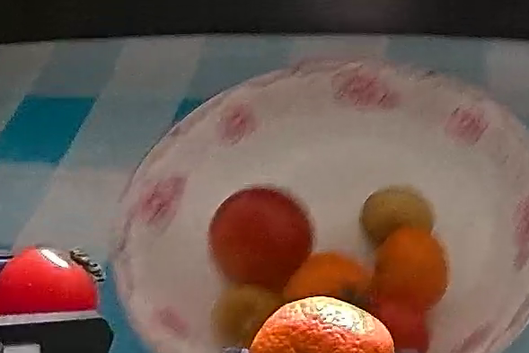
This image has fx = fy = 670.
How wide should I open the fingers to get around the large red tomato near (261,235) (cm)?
Maybe 3.9 cm.
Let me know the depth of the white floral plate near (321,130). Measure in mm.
320 mm.
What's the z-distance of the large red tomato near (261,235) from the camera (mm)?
The large red tomato near (261,235) sits about 249 mm away.
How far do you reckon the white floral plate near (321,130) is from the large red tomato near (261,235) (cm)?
Around 8.8 cm, point to point.
